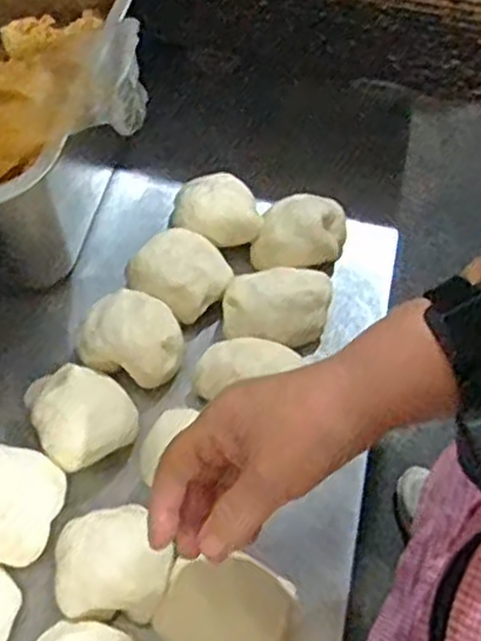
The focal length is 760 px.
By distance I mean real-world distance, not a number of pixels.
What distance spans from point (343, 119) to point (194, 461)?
463 millimetres

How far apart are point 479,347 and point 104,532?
264mm

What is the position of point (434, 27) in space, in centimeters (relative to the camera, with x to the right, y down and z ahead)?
(16.6, -24.9, 61.2)

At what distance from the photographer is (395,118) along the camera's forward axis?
2.416 ft

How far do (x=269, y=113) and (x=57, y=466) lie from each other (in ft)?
1.35

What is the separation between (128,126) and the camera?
1.575ft

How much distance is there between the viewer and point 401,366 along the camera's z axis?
0.37m

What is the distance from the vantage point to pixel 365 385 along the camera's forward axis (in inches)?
14.73

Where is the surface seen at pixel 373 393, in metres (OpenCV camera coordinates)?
(0.064, 0.034, 0.372)

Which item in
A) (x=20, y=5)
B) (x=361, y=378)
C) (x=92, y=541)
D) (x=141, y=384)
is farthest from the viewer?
(x=20, y=5)

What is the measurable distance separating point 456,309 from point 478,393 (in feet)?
0.13

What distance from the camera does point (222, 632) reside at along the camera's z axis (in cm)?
47.9

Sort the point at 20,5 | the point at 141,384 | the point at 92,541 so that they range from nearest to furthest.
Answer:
the point at 92,541, the point at 141,384, the point at 20,5

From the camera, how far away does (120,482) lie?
55.5 centimetres

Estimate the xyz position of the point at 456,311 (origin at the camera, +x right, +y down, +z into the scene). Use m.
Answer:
(0.104, -0.005, 0.365)

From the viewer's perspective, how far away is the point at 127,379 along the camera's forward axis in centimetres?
56.7

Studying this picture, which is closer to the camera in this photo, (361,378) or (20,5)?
(361,378)

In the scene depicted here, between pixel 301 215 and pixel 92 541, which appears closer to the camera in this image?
pixel 92 541

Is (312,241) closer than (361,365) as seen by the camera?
No

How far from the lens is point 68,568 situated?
489mm

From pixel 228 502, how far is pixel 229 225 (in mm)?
275

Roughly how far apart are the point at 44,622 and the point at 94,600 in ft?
0.22

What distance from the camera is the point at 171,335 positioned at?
56.0 centimetres
